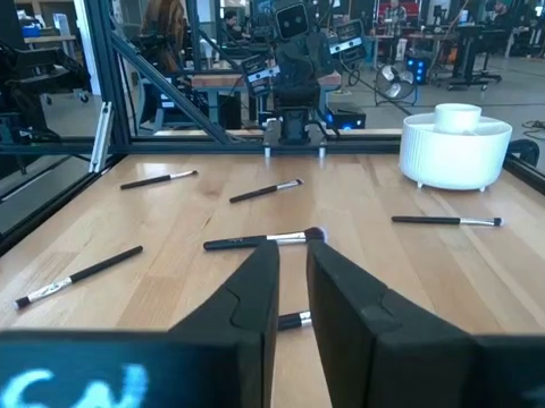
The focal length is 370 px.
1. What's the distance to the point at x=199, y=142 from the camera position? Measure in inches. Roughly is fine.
31 inches
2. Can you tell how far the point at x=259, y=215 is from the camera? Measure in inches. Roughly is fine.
19 inches
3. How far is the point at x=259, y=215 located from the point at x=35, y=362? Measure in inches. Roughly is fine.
17 inches
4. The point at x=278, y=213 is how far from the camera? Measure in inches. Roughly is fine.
19 inches
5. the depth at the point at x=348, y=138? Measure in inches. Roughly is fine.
29 inches
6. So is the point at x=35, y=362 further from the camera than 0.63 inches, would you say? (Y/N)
Y
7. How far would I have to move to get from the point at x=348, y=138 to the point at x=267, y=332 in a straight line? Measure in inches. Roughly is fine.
28 inches
